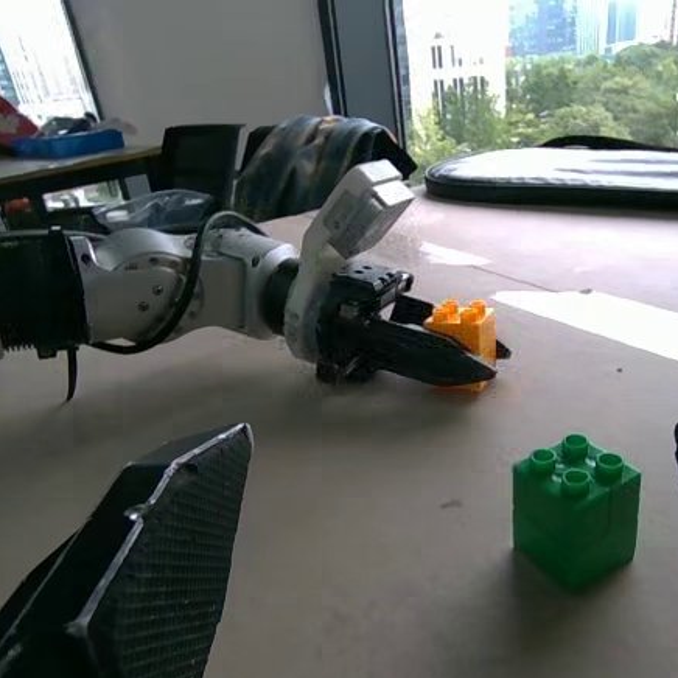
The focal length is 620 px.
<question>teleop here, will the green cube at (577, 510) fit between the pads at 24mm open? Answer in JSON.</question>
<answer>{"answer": false}</answer>
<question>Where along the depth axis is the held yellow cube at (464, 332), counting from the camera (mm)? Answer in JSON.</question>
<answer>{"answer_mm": 331}</answer>
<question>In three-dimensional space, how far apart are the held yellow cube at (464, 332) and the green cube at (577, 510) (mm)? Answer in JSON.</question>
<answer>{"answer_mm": 154}</answer>
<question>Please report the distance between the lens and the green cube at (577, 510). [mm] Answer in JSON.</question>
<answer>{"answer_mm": 193}</answer>
